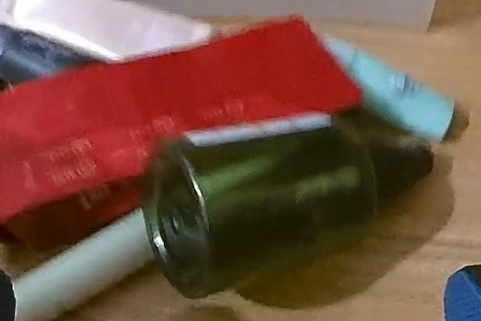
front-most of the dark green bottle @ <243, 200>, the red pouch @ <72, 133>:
dark green bottle
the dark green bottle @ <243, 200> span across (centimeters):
3.6
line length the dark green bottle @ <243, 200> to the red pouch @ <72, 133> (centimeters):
6.9
